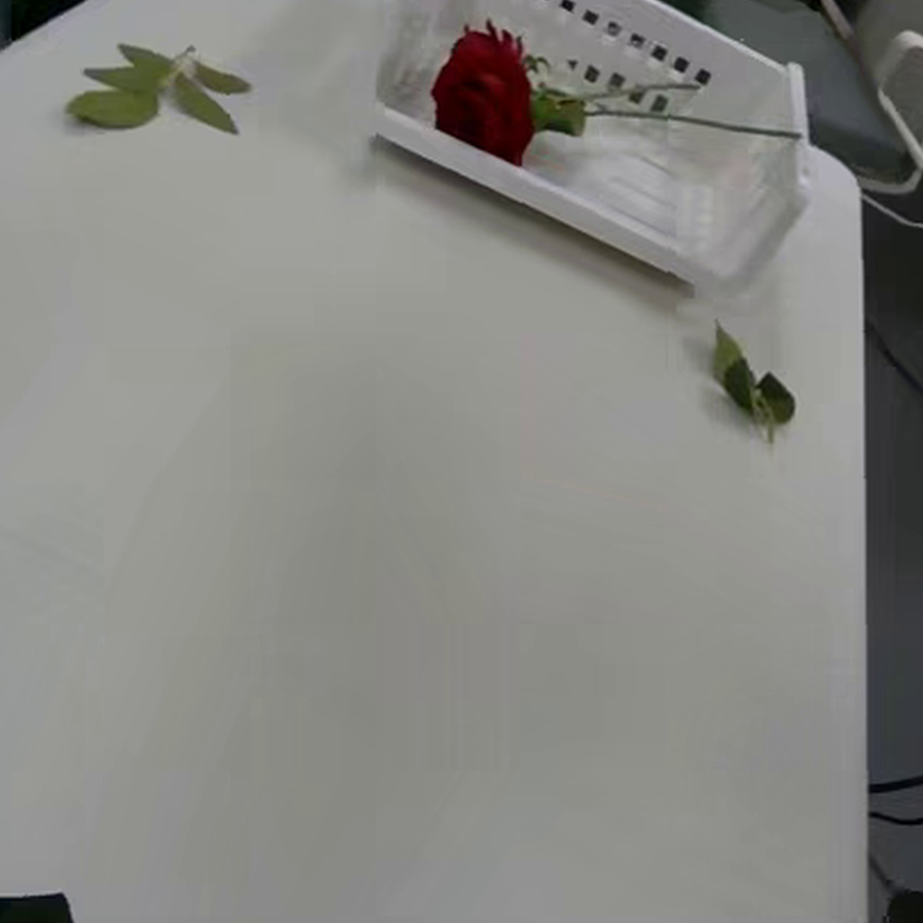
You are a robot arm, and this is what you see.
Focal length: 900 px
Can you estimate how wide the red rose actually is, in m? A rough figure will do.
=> 0.08 m.
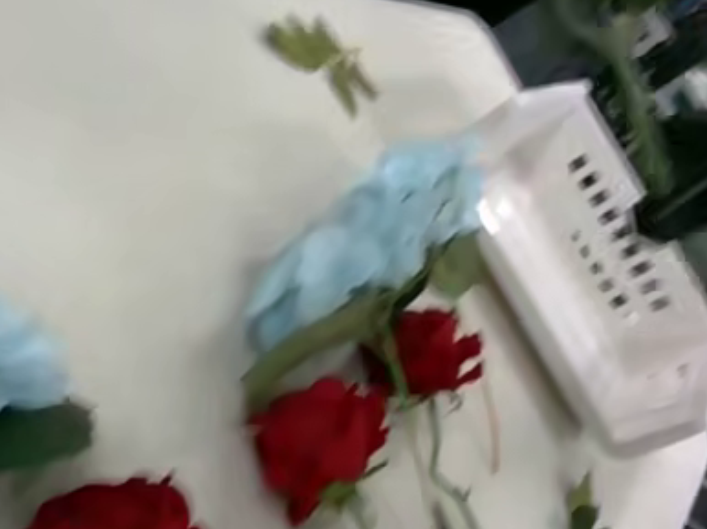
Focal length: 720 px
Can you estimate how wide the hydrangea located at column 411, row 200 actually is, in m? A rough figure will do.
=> 0.06 m.
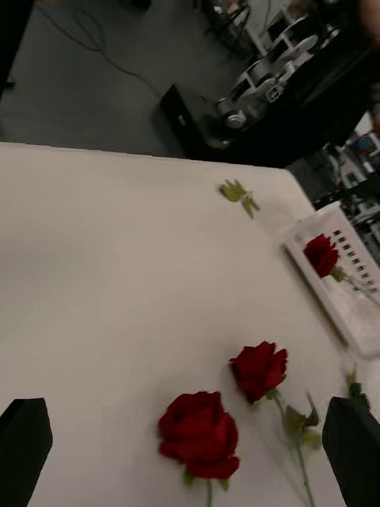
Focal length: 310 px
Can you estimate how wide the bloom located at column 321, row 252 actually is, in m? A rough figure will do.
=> 0.07 m.
